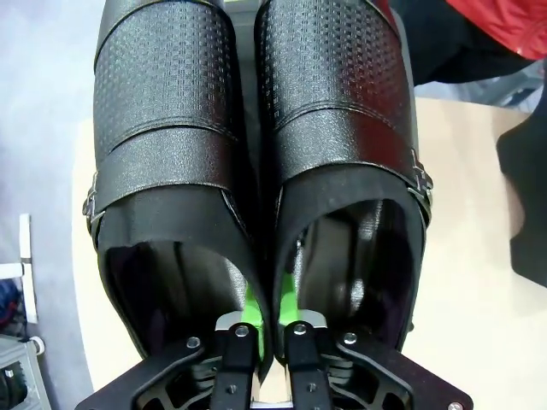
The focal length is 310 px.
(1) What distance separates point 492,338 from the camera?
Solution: 0.28 m
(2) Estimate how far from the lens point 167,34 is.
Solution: 0.11 m
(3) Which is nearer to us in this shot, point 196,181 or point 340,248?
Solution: point 196,181
